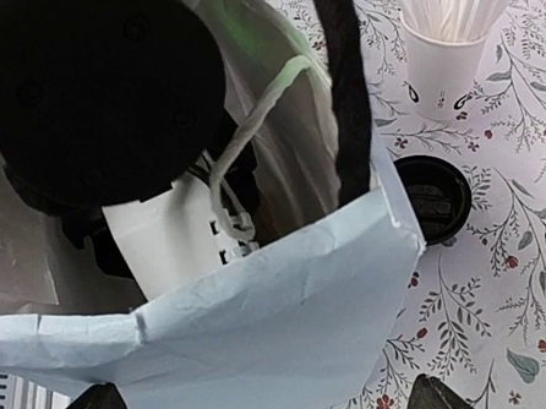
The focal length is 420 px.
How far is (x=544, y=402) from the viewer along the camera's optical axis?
9.80 inches

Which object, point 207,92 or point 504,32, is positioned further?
point 504,32

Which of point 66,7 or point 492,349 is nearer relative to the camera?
point 66,7

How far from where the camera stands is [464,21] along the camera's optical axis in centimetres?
29.4

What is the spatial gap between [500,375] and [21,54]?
0.341 m

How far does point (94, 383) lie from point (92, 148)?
0.191ft

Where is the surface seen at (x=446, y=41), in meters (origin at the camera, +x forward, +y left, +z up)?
(0.330, -0.155, 0.144)

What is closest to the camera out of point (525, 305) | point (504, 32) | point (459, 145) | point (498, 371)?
point (498, 371)

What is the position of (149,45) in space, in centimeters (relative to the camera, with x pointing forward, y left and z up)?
(8.0, 2.6, 3.3)

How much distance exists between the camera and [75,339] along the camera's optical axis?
0.243 feet

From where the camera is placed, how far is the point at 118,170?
0.307 ft

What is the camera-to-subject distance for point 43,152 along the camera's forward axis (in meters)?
0.082

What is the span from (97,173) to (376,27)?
0.520 meters

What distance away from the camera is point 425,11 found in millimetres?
321

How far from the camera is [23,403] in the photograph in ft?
1.047

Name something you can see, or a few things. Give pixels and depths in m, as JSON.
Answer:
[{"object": "flat black lid", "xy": [433, 196], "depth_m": 0.357}]

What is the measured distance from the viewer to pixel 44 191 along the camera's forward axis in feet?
0.288

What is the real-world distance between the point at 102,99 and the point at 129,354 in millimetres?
54
